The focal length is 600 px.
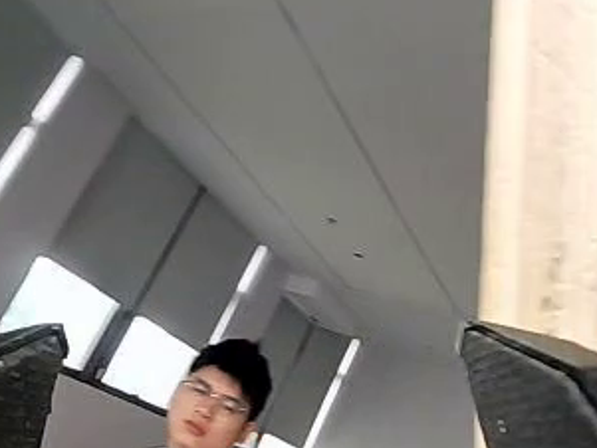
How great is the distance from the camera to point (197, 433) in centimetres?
109.7

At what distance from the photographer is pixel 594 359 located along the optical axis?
0.248ft

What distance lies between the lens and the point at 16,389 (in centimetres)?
7.9

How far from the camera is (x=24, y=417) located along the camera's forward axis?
0.081 meters

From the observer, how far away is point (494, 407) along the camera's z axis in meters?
0.090

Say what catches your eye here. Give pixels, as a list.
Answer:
- wooden leg (562, 280)
